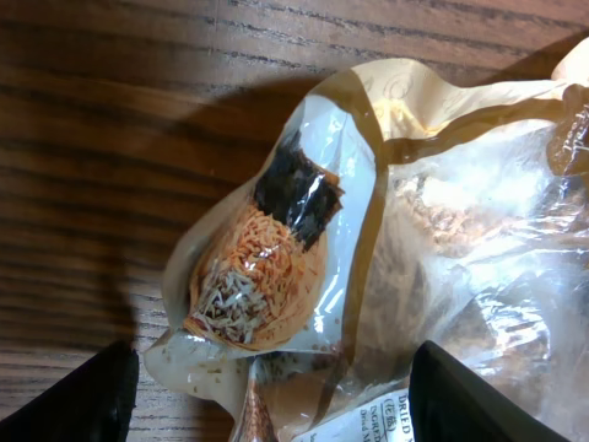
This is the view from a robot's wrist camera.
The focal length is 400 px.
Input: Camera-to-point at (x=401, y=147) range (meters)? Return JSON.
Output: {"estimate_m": 0.10}
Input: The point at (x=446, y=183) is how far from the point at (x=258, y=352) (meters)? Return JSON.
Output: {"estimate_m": 0.06}
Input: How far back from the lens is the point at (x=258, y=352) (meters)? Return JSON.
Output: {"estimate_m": 0.08}
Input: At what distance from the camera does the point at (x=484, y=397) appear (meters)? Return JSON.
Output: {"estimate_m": 0.07}
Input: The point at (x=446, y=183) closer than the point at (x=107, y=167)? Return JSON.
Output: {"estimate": false}
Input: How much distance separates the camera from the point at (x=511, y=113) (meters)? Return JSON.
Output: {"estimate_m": 0.11}
